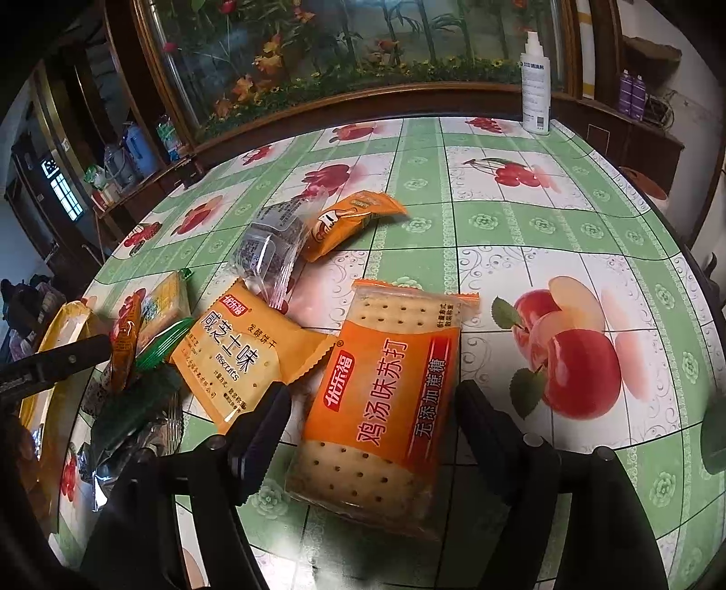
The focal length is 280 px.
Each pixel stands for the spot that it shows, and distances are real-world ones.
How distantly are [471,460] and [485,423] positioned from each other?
3.5 cm

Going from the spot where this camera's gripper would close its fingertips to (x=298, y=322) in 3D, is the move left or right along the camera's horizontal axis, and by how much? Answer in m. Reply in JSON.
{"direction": "left", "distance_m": 0.045}

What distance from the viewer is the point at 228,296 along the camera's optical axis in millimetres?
167

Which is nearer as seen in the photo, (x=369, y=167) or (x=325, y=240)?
(x=325, y=240)

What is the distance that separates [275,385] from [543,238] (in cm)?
19.5

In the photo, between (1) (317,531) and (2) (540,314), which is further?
(2) (540,314)

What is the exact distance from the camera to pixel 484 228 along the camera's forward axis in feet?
0.615

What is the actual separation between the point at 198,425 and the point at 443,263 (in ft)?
0.605

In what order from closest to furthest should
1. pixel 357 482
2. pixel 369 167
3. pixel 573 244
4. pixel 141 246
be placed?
pixel 357 482 → pixel 573 244 → pixel 369 167 → pixel 141 246

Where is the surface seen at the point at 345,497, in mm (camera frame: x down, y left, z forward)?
(67, 9, 85)

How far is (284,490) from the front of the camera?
0.354ft

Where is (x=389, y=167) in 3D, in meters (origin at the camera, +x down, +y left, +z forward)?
(-0.161, -0.021, 0.280)

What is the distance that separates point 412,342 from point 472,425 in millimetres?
44

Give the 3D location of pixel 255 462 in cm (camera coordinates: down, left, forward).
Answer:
(4.6, 3.5, 7.2)

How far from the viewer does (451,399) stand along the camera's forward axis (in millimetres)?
117

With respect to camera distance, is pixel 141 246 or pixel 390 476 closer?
pixel 390 476

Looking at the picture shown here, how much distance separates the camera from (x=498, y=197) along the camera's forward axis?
209 mm

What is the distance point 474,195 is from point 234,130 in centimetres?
129.5

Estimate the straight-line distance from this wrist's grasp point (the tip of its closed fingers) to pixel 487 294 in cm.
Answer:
8.5

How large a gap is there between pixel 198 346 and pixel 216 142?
1.356 metres

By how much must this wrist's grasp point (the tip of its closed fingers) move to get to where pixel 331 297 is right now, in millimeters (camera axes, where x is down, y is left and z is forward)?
(-46, 25, 46)

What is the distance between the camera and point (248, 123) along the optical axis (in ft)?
3.159

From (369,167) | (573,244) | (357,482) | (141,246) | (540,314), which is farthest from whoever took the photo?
(141,246)

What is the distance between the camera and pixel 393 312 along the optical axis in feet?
0.432

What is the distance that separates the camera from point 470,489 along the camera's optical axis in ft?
0.308

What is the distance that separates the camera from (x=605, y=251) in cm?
15.2

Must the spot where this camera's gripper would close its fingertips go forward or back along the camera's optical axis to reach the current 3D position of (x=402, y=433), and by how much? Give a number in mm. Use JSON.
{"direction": "back", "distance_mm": 32}
